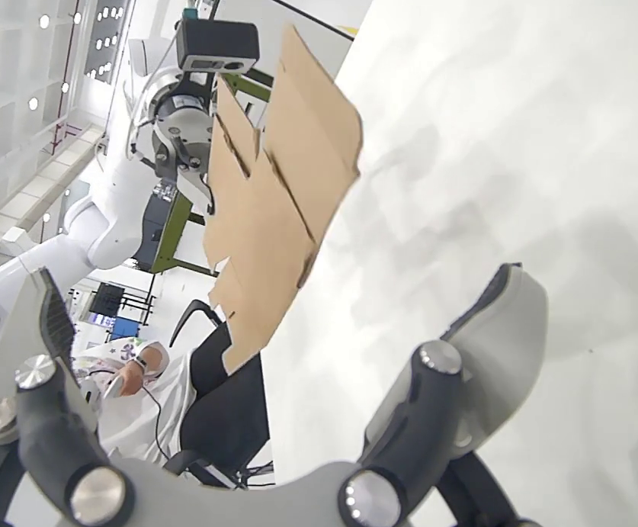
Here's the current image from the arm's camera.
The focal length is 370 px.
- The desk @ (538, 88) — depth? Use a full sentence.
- Relative to the camera, the desk @ (538, 88) sits at a depth of 26.8 cm.
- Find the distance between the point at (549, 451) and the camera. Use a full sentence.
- From the lens, the point at (549, 451) is about 21.3 cm away.
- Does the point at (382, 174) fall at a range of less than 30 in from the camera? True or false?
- true
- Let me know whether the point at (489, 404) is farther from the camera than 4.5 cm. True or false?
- true
